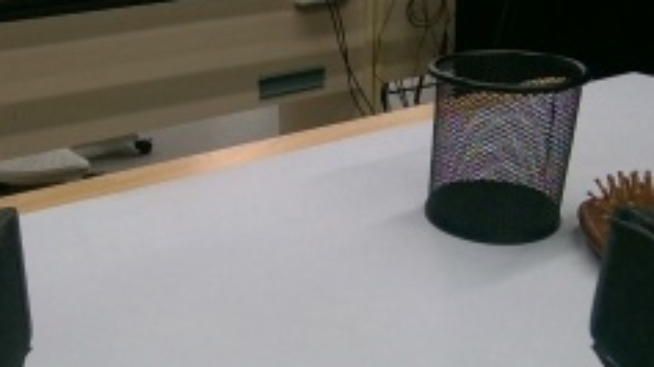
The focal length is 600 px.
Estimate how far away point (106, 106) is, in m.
1.511
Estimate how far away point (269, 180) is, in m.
0.472
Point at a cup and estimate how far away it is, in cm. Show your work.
Pixel: (509, 89)
Edge pixels: (435, 146), (570, 148)
Size in the image = √((570 - 435)² + (148 - 146)²) = 135 px
Physical size ≈ 7.5 cm
Depth = focal length × physical size / size in the image = 600 × 7.5 / 135 = 33.3 cm
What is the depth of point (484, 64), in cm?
39.0
